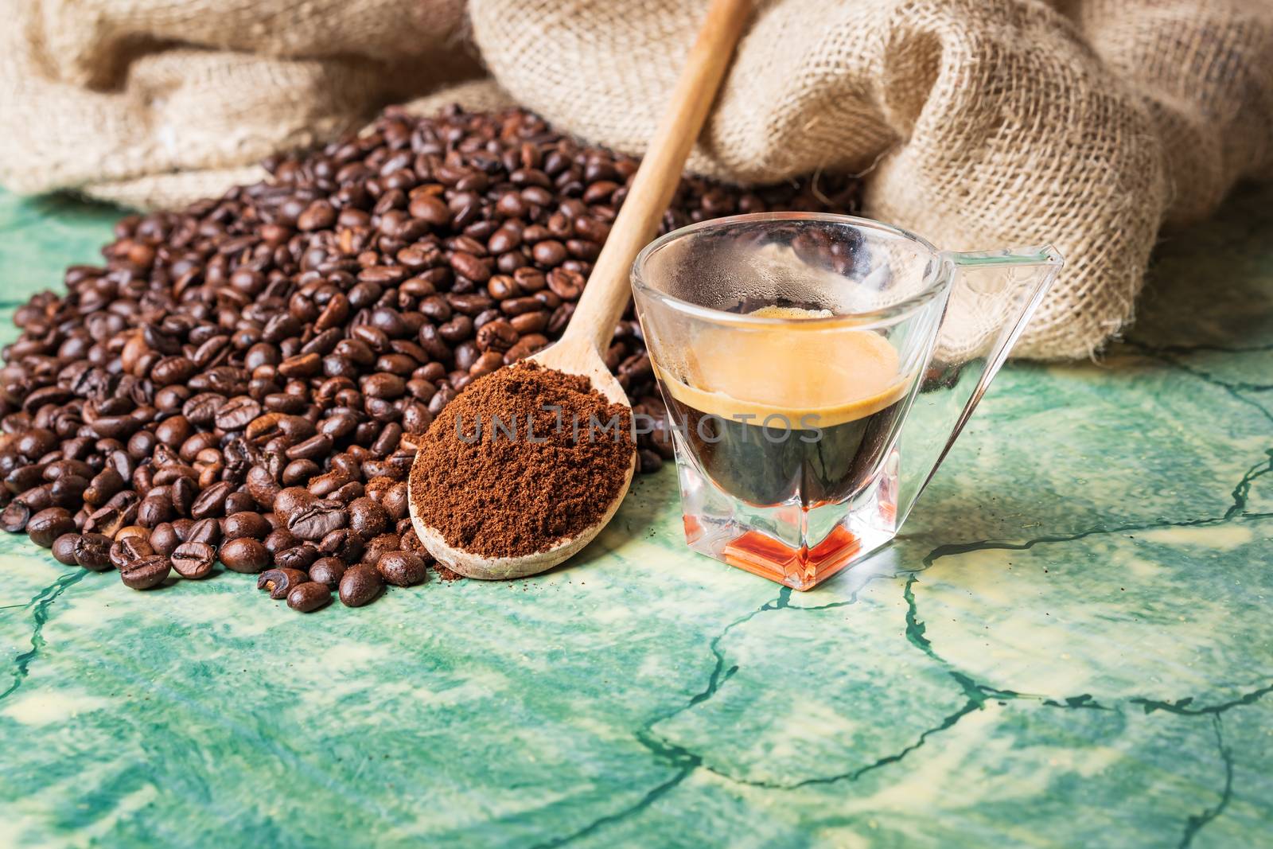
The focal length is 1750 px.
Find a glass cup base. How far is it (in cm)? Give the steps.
Position in the image: (788, 527)
Endpoints: (687, 524), (895, 530)
Apparent size = sqrt((895 - 687)**2 + (530 - 524)**2) = 208 px
True size ~ 4.0 cm
Depth = focal length * true size / apparent size = 1750 * 4.0 / 208 = 33.7 cm
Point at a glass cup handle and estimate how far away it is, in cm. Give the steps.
Position in the image: (971, 349)
Endpoints: (897, 519), (1020, 250)
Apparent size = sqrt((1020 - 897)**2 + (519 - 250)**2) = 296 px
True size ~ 5.6 cm
Depth = focal length * true size / apparent size = 1750 * 5.6 / 296 = 33.1 cm
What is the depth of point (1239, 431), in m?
0.38
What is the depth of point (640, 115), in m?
0.44
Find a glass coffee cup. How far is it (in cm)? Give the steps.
Position in the image: (820, 377)
Endpoints: (683, 496), (1049, 247)
Apparent size = sqrt((1049 - 683)**2 + (496 - 247)**2) = 443 px
True size ~ 8.2 cm
Depth = focal length * true size / apparent size = 1750 * 8.2 / 443 = 32.4 cm
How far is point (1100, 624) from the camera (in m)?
0.32
